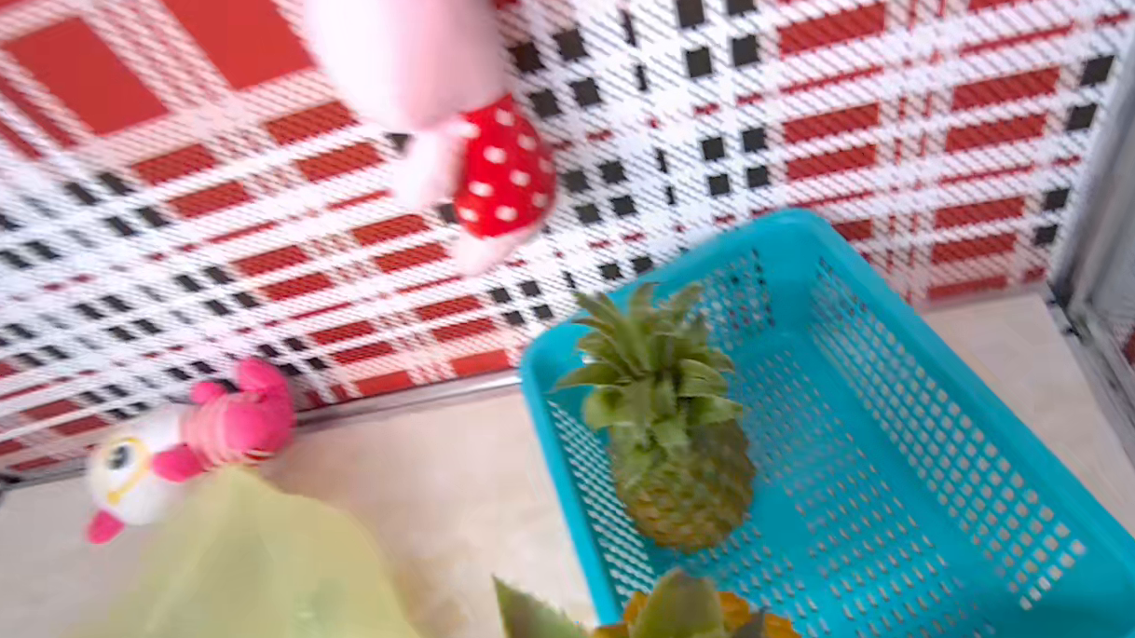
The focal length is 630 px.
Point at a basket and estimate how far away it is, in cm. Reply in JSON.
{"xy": [942, 559], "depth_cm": 42.9}
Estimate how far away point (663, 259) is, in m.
0.571
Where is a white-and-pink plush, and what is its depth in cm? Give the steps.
Position in the image: (402, 28)
Edge pixels: (333, 81), (493, 13)
Span in pixels = sqrt((493 - 333)**2 + (81 - 13)**2) = 174 px
Physical span ~ 8.4 cm
Distance = focal length * physical span / span in pixels = 630 * 8.4 / 174 = 30.4 cm
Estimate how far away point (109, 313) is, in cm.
59.0
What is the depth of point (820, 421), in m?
0.510
